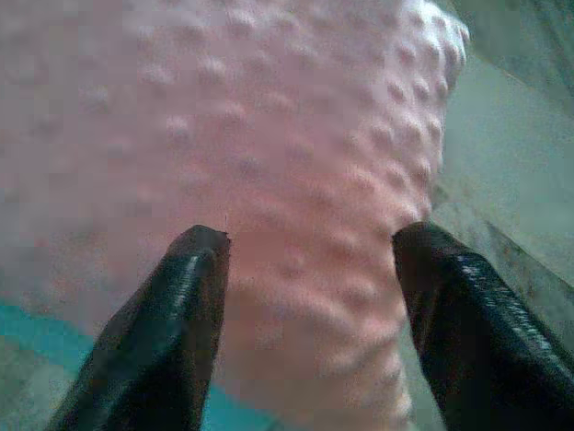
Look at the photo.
* **nearer item, pixel (x=469, y=303) vs pixel (x=298, y=104):** Pixel (x=469, y=303)
* **nearer item, the pillow at (x=266, y=116) vs pixel (x=411, y=105):** The pillow at (x=266, y=116)
* **camera range to pixel (x=176, y=23):** 14.2 centimeters
* **depth to pixel (x=375, y=189):** 14.7 centimeters
